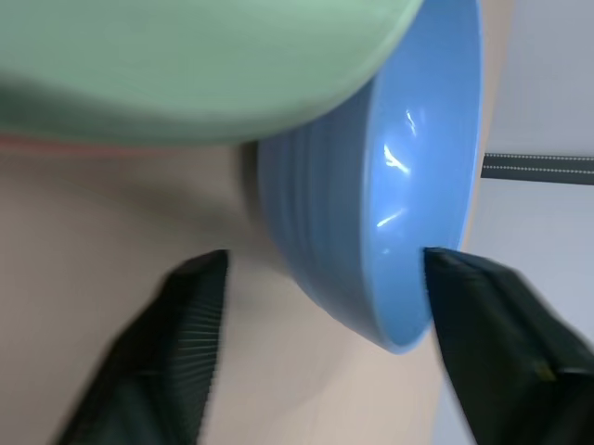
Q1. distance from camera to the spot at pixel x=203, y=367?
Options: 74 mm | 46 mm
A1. 74 mm

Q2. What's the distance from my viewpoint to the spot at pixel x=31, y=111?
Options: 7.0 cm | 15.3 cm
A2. 7.0 cm

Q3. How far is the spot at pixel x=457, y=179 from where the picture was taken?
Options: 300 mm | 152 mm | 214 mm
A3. 214 mm

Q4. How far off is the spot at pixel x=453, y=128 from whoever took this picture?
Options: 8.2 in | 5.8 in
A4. 8.2 in

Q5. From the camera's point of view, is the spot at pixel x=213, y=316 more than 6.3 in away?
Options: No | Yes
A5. No

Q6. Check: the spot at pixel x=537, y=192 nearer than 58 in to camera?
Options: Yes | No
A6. Yes

